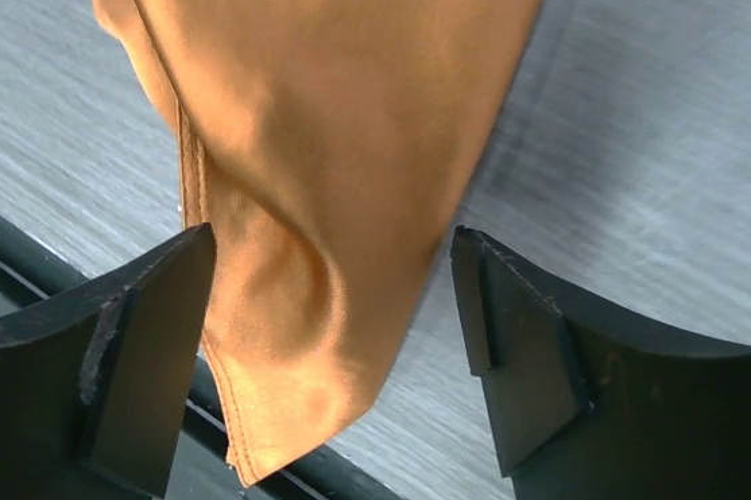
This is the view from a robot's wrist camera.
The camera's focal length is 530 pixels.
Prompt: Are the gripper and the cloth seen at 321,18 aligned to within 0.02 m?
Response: nope

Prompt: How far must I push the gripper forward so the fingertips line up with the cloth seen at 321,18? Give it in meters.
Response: That'd be 0.050 m.

